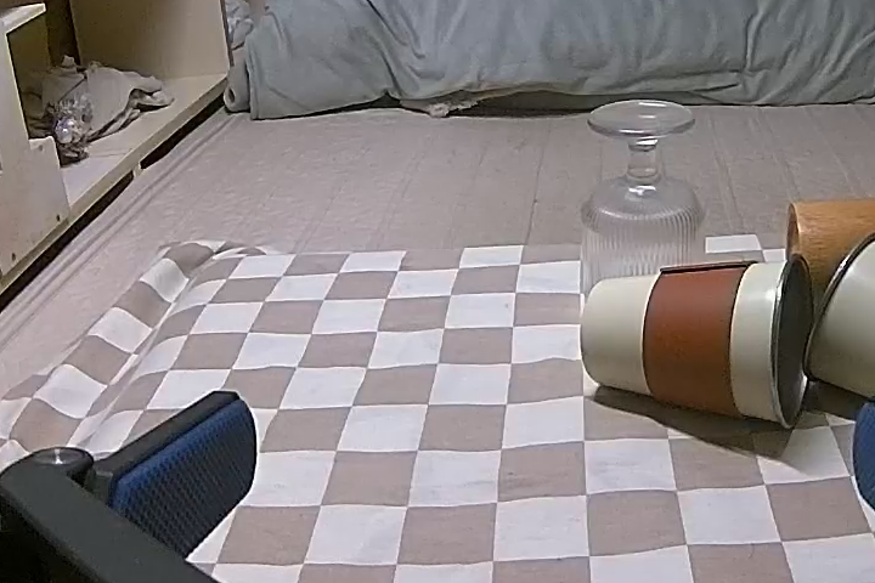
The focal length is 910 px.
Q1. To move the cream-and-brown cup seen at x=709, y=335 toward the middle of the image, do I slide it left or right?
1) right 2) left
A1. 2

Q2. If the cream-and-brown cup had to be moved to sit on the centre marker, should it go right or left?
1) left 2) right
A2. 1

